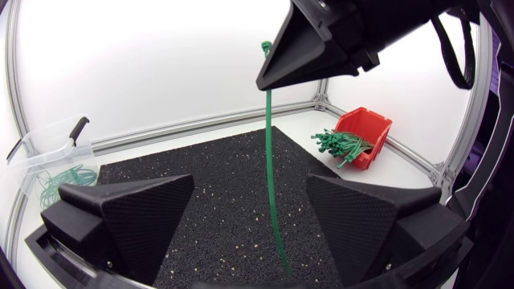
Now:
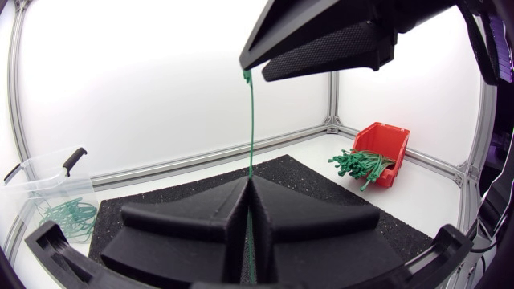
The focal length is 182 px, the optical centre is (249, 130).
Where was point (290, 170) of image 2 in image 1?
[276, 141]
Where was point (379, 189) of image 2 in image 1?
[355, 170]
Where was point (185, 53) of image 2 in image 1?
[187, 25]
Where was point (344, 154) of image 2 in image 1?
[326, 133]
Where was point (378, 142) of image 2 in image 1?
[361, 126]
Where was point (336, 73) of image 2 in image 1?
hidden
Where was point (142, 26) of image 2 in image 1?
out of view
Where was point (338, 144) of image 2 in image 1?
[323, 121]
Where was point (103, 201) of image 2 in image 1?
[102, 166]
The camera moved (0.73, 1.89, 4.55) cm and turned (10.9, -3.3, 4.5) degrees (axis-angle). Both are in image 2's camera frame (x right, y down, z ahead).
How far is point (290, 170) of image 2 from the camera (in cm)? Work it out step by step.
Same point in image 1: (276, 141)
Lens distortion: small
With the camera's turn undone = (276, 141) rotated by (-10.9, 3.3, -4.5) degrees = (290, 174)
Parallax in y = 174 − 170 = 4 px, too small to triangulate
Depth by eye ≈ 50.7 cm
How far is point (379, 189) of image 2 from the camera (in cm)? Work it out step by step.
Same point in image 1: (355, 170)
Lens distortion: too large to triangulate
Depth by eye ≈ 37.7 cm
